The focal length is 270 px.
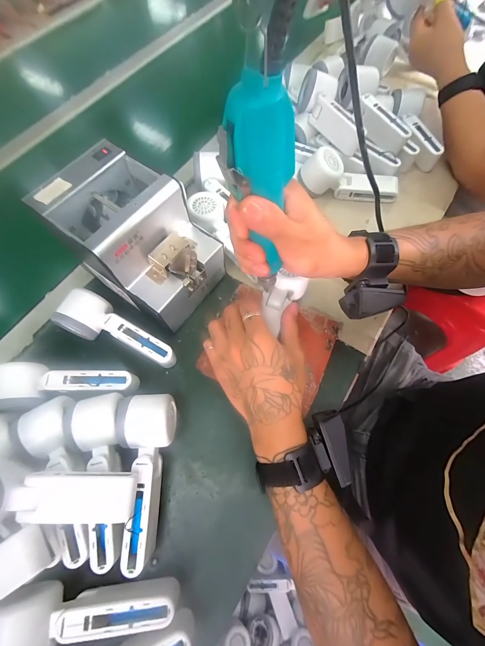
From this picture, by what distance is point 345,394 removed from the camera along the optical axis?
0.350 meters

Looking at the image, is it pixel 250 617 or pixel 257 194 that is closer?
pixel 257 194

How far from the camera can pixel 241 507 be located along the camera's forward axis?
305 millimetres

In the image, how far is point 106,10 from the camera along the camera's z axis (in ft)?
2.899

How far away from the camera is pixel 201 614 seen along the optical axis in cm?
25.3

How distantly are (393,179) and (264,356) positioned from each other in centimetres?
39.7

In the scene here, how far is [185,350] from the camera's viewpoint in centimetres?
37.8

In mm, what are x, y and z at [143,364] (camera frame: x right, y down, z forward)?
(-135, 56, 365)

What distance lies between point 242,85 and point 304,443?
0.277 metres

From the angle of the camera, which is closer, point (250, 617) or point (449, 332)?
point (250, 617)

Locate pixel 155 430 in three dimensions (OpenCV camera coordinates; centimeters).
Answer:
(-9.7, 12.0, 30.2)

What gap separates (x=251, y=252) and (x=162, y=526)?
31.1 cm

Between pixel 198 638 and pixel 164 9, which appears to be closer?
pixel 198 638

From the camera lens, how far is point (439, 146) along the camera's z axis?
17.60 inches

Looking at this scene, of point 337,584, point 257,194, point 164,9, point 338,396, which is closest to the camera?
point 257,194

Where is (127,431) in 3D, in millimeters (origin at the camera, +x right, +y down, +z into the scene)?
(-123, 116, 289)

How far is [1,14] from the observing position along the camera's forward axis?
68.6 centimetres

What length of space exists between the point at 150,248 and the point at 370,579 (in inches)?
15.32

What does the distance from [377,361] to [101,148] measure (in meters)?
0.524

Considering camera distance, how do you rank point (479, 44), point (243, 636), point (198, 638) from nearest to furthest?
point (198, 638) < point (243, 636) < point (479, 44)

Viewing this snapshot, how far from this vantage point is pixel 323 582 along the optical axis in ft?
0.728

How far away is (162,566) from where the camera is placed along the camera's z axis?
283 mm

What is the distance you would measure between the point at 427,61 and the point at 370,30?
0.643 feet
